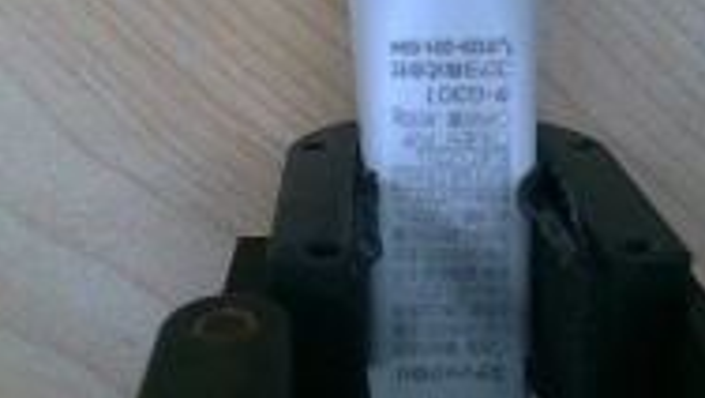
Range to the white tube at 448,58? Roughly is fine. 7 cm
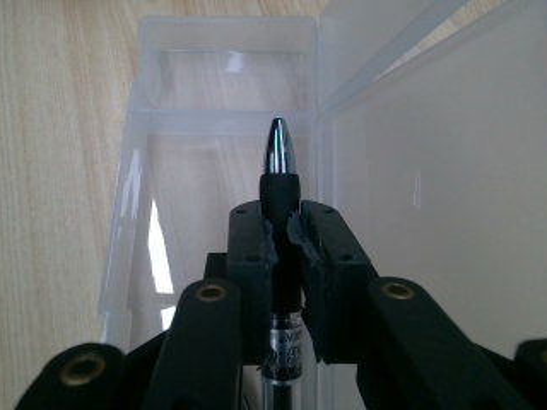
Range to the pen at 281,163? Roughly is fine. 10 cm
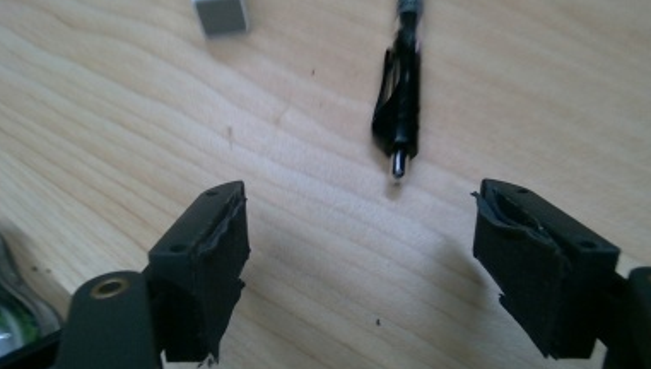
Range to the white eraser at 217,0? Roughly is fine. 14 cm
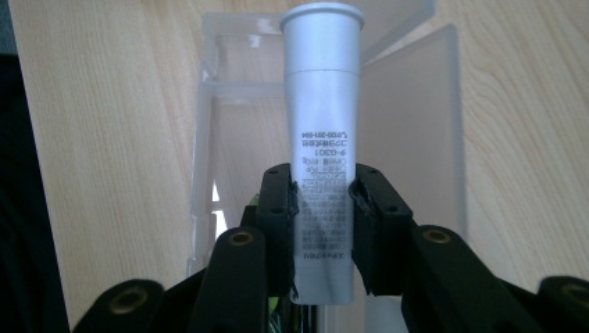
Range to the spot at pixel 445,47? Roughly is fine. 19 cm
